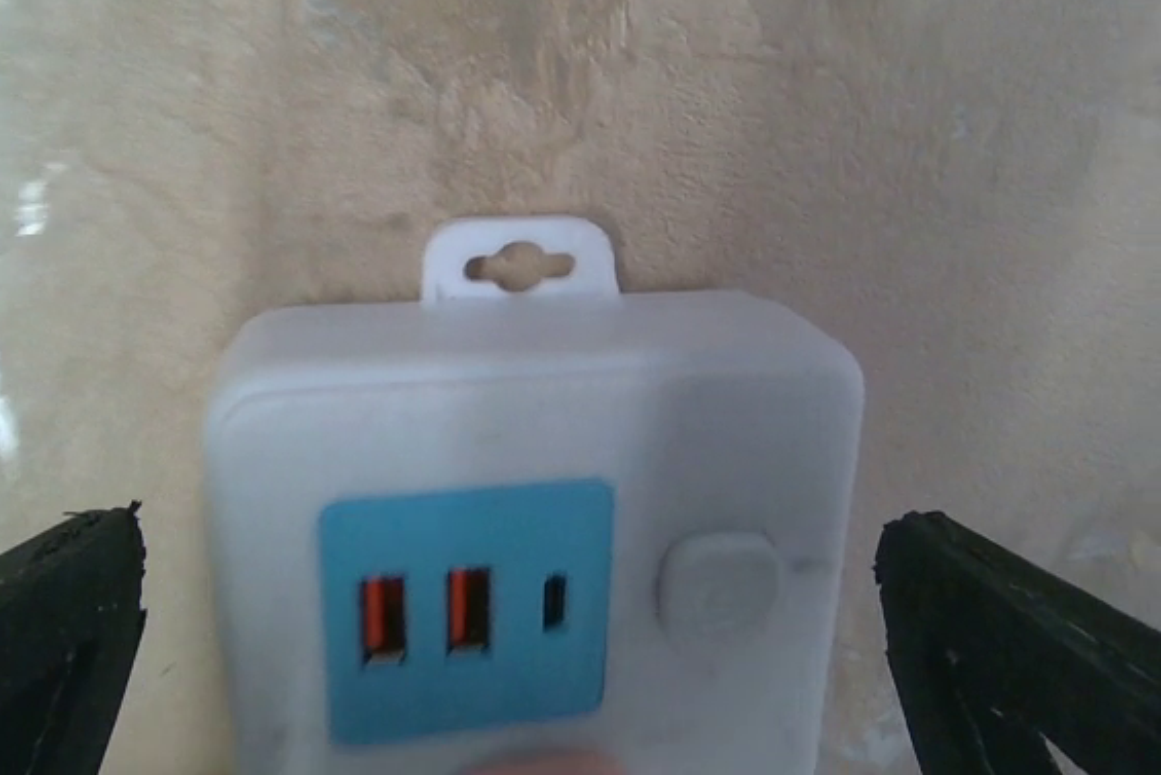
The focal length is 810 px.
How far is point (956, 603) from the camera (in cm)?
7.7
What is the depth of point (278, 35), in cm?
10.3
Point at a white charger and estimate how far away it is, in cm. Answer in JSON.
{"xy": [533, 521], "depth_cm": 9.2}
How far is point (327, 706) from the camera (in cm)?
9.3
